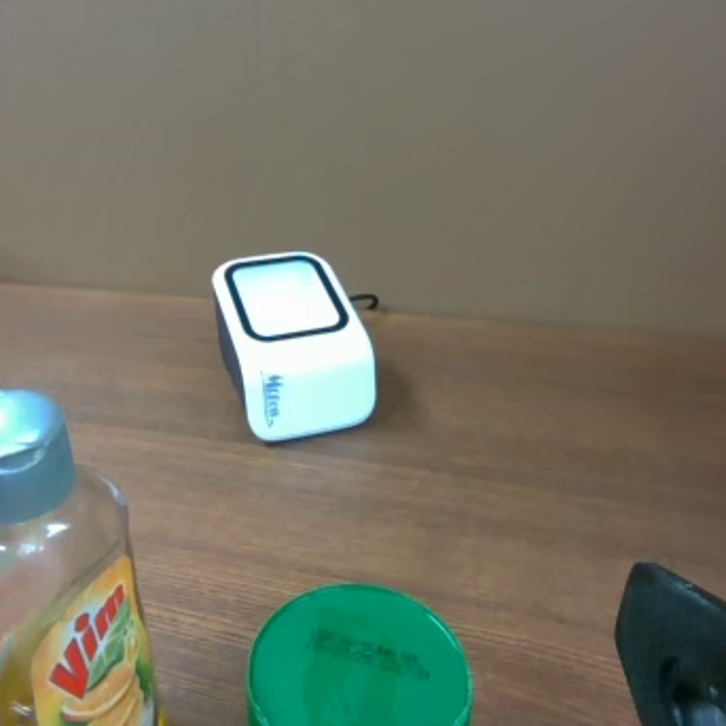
In the picture from the camera on the wrist, what's the up/down difference between the green-lidded jar and the gripper's direction line? (Unit: cm) down: 9.9 cm
In this picture, the bottle is left of the gripper or right? left
How far off is the bottle from whoever took this picture? (Unit: cm) 19.2 cm
Robot, how far up or down in your own frame do you need to shift to line up with the bottle? (Unit: cm) down: 8.8 cm
Compute the lateral displacement of the green-lidded jar from the center of the fingertips. (Unit: cm) right: 2.1 cm
Distance the end effector must still advance to draw even with the green-lidded jar? (Unit: cm) 7.3 cm
